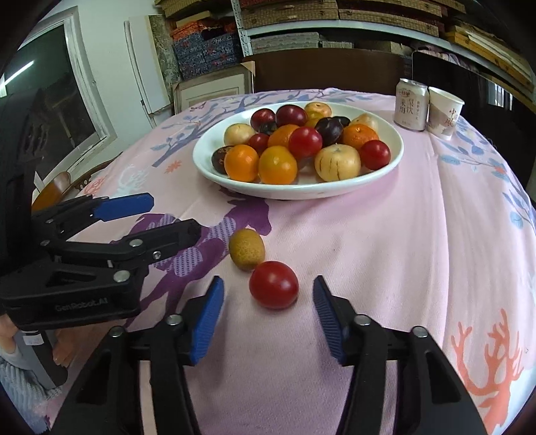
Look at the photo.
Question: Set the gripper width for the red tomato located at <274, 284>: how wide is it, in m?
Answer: 0.03 m

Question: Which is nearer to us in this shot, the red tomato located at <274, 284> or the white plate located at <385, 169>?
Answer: The red tomato

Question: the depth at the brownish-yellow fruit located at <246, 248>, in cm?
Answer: 14 cm

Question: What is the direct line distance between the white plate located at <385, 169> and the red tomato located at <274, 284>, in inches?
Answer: 5 in

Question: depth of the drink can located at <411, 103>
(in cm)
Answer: 24 cm

